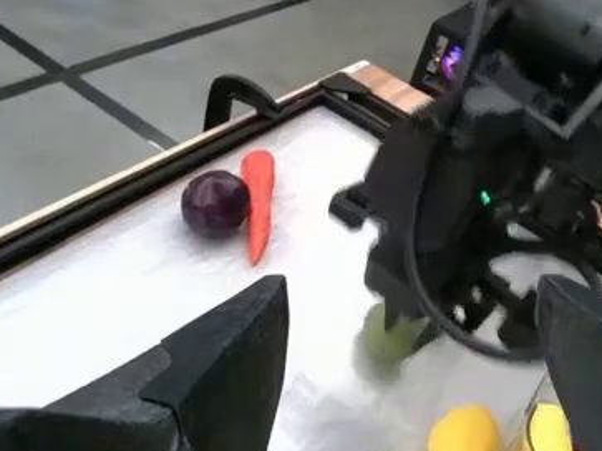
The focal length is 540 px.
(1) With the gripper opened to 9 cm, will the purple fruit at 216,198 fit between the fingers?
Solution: Yes.
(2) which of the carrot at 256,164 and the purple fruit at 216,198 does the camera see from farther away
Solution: The carrot.
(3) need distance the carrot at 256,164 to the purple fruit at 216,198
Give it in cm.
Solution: Roughly 9.4 cm.
